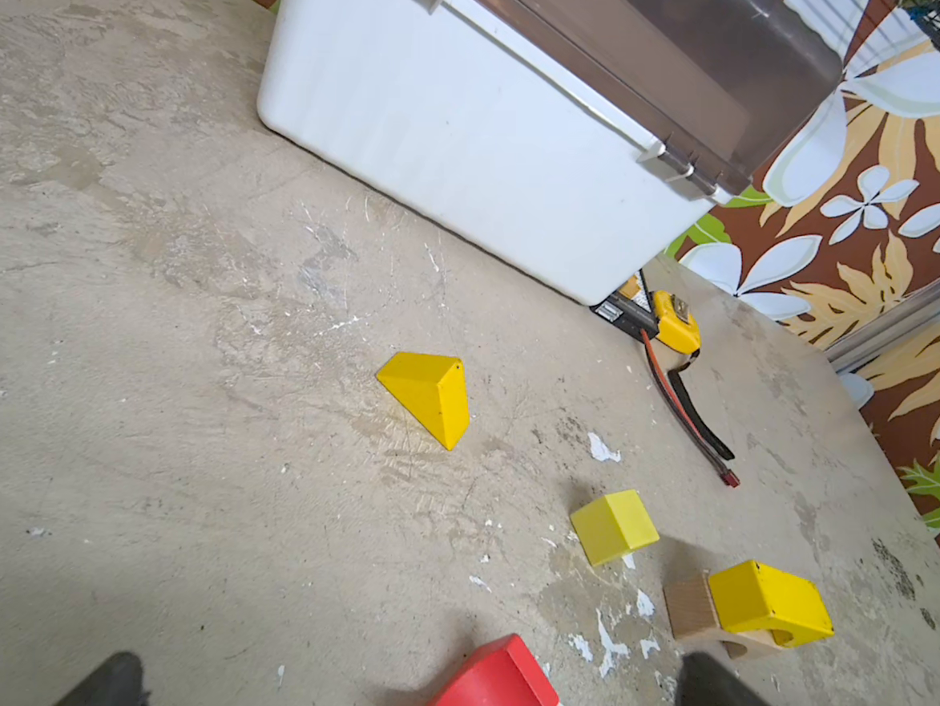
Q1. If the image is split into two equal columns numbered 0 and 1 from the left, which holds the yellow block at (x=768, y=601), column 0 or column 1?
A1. Column 1.

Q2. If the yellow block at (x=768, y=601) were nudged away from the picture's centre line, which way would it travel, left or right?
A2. Right.

